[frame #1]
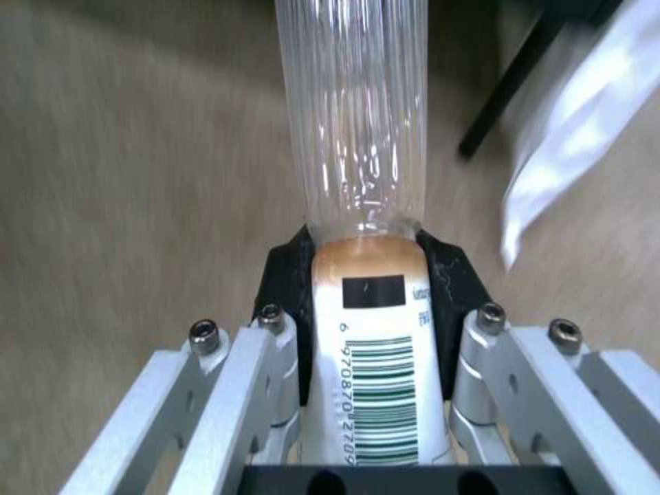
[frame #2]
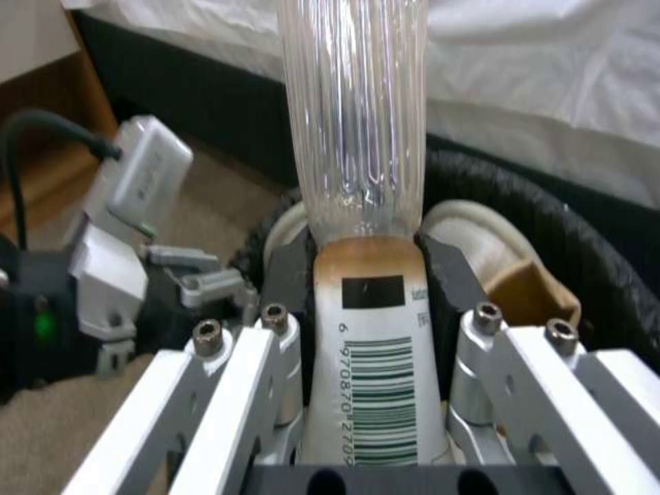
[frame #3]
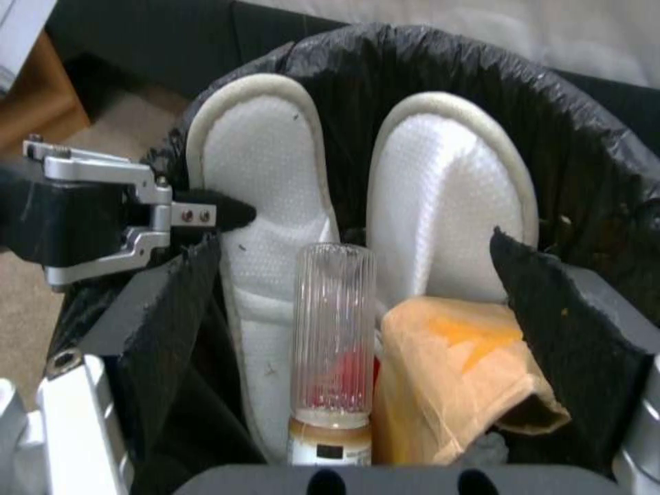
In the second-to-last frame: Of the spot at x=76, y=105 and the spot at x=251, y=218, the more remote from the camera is the spot at x=76, y=105.
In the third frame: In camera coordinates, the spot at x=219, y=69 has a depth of 54.2 cm.
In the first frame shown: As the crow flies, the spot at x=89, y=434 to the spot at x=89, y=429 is 0.4 cm.
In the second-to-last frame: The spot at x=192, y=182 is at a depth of 98.7 cm.
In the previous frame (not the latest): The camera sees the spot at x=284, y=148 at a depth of 57.8 cm.
